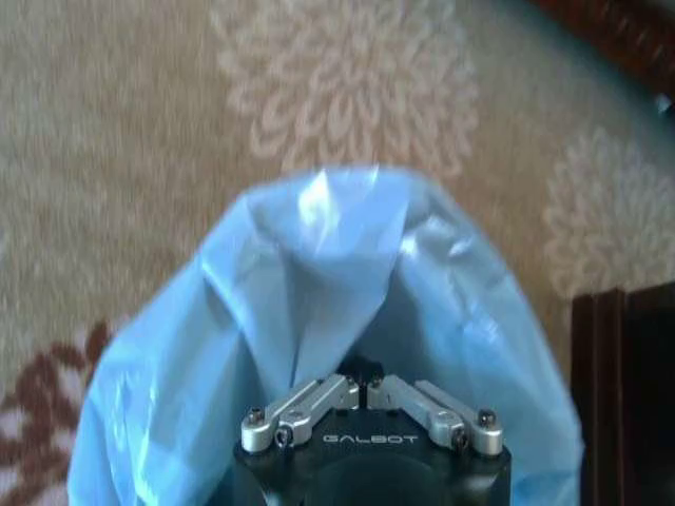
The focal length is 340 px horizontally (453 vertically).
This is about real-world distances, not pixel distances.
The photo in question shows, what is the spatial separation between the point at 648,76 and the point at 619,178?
0.140m

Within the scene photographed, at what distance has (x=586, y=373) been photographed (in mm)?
518

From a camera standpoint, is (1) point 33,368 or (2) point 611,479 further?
(2) point 611,479

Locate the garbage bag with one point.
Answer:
(316, 274)

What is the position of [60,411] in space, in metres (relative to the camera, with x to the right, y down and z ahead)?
(-0.276, 0.113, 0.334)

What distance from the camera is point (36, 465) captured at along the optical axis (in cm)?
32.0

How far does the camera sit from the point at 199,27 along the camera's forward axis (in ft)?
1.520

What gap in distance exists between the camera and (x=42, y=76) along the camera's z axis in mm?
391

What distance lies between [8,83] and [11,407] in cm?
26.1

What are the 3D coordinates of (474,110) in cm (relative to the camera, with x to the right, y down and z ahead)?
(22.5, -19.1, 59.3)

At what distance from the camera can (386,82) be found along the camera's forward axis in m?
0.546

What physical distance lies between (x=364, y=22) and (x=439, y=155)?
202 mm

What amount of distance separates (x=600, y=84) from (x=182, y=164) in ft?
2.659

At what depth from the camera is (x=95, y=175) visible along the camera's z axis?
0.388 metres

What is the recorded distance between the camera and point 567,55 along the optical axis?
2.302 feet

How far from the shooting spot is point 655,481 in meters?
0.418

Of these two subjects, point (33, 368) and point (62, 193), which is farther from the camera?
point (62, 193)
